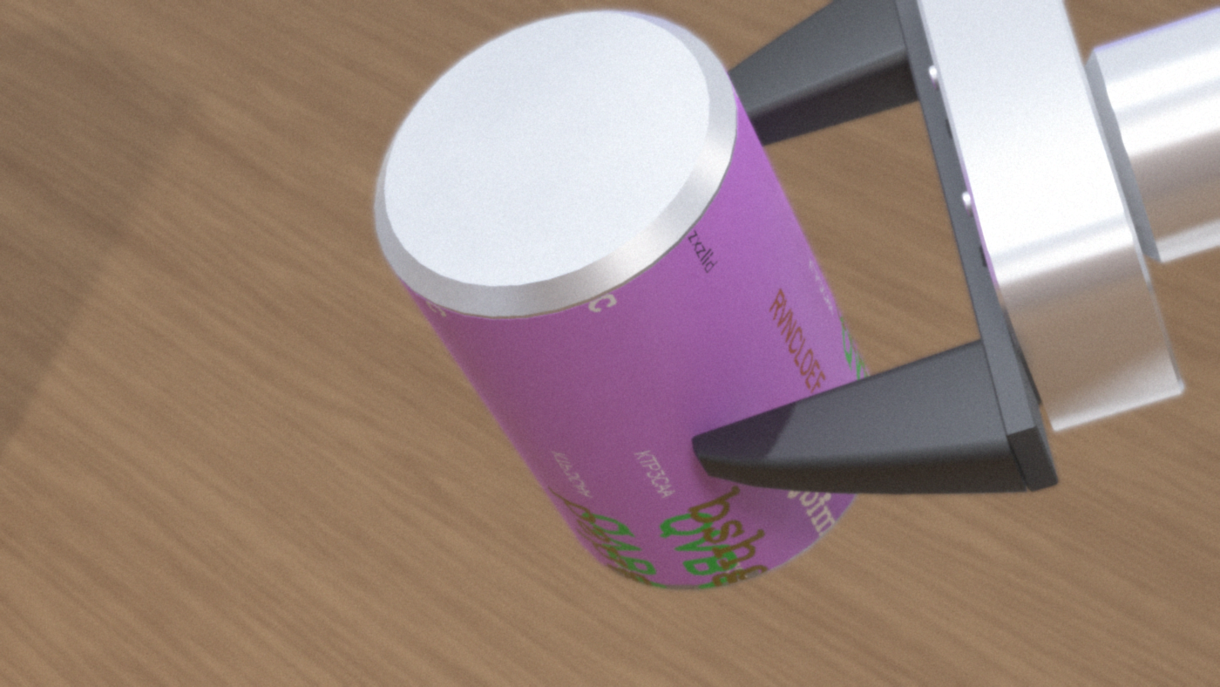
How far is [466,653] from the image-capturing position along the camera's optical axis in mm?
2216

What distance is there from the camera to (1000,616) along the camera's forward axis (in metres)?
2.319

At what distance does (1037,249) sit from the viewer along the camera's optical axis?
0.477m

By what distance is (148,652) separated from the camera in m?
2.187

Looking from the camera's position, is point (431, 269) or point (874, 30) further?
point (874, 30)

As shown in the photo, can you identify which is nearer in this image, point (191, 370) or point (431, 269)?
point (431, 269)

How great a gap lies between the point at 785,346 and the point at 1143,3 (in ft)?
11.021

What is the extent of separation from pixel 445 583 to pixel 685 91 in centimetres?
184.3

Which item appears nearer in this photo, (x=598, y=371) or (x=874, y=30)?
(x=598, y=371)

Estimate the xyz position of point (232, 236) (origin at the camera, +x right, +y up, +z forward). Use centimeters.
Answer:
(-41.8, 11.8, 289.3)

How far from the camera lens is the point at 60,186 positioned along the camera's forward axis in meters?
2.980

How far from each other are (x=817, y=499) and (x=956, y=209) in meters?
0.071

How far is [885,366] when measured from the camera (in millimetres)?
2722

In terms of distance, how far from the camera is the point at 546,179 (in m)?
0.490

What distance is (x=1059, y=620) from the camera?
2.320 metres

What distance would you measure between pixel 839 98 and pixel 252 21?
2.991 m

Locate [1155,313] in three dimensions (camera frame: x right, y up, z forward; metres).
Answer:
(0.101, 0.006, 0.481)
